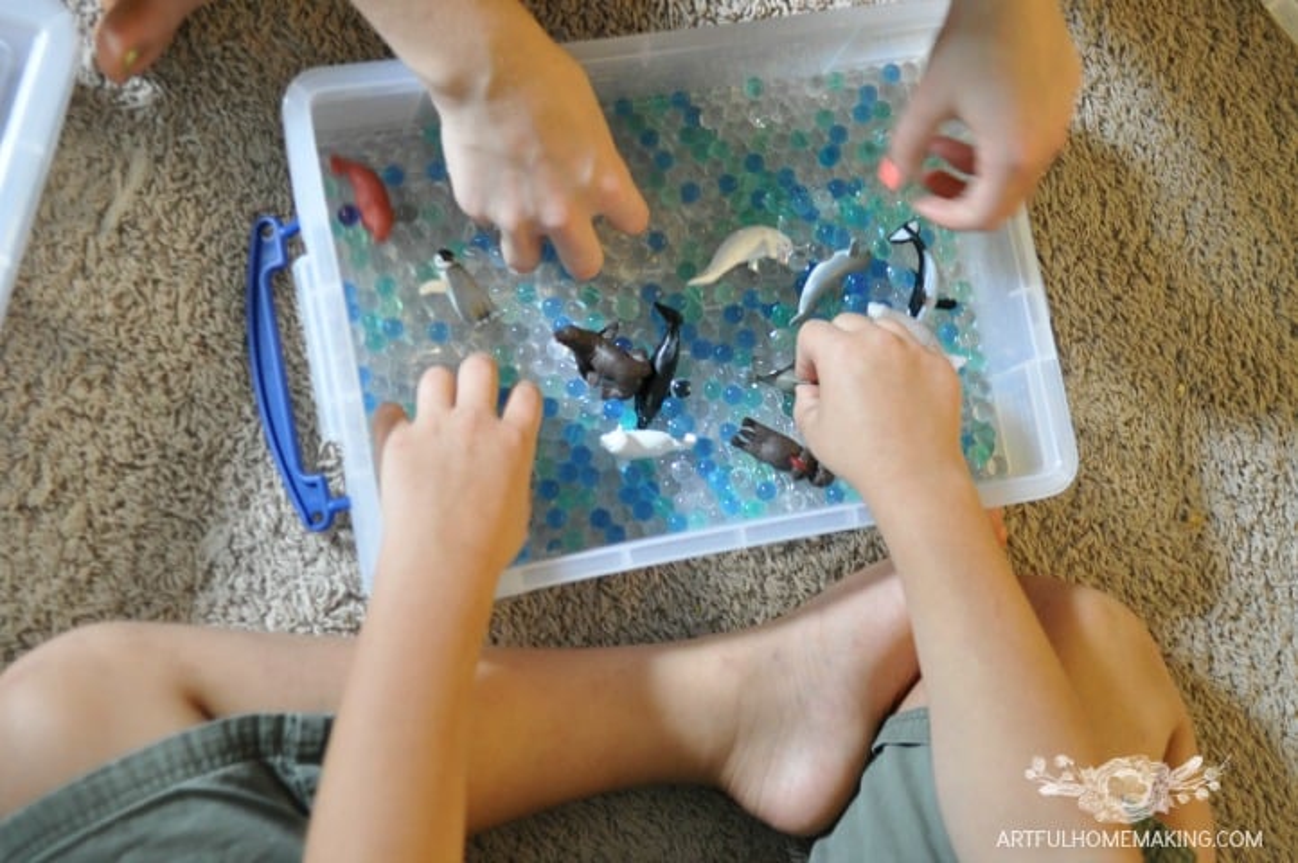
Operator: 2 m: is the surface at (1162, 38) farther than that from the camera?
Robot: No.
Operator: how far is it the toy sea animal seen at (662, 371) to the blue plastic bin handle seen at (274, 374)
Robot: 0.201 m.
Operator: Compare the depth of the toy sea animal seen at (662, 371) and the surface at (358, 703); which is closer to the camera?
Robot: The surface at (358, 703).
